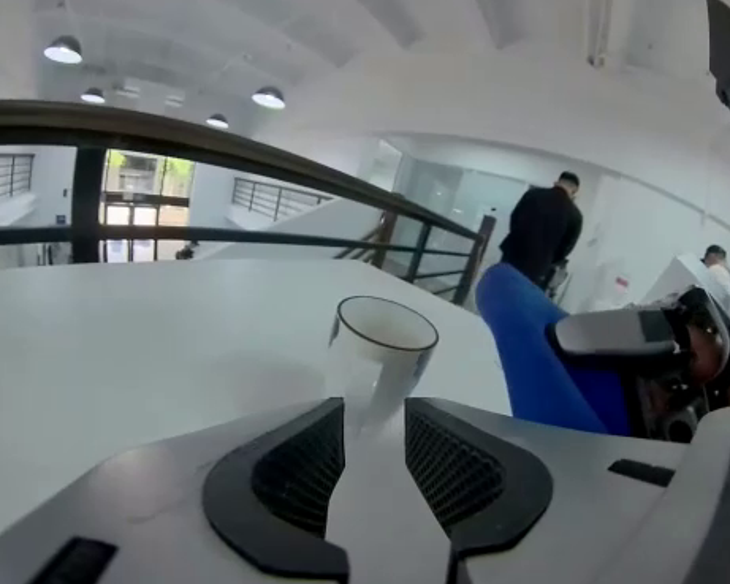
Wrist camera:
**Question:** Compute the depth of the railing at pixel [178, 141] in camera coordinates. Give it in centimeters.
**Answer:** I'd estimate 37cm.

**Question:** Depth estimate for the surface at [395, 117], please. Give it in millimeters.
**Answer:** The depth is 3146mm.

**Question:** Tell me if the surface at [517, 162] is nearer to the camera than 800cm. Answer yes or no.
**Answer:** Yes.

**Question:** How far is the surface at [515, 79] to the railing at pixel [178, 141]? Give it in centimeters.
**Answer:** I'd say 363cm.

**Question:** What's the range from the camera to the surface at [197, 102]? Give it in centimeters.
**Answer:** 391cm.

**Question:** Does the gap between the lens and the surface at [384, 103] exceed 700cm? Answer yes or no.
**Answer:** No.

